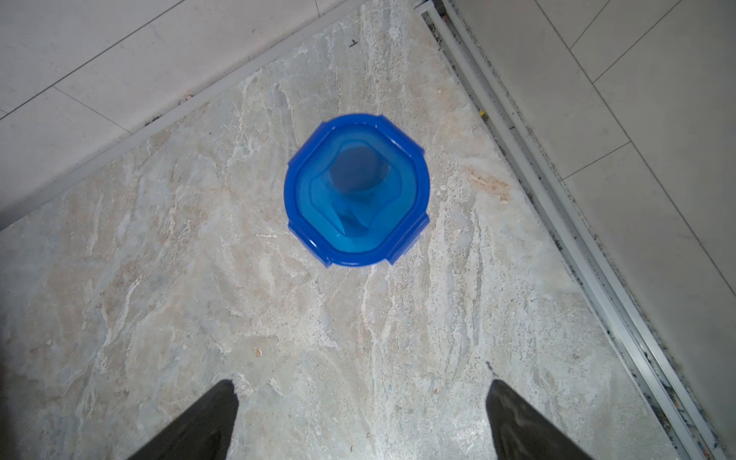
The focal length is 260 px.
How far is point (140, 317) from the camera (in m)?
0.323
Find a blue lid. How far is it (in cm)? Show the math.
Location: (361, 229)
Edges: (357, 114), (357, 265)
Span in pixels = 265 - 114 = 151 px
Real span ≈ 8.5 cm
Distance = focal length · real span / span in pixels = 260 · 8.5 / 151 = 14.6 cm
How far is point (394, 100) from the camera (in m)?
0.307
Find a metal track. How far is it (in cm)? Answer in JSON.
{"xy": [653, 372], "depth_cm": 26.7}
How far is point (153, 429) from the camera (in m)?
0.307
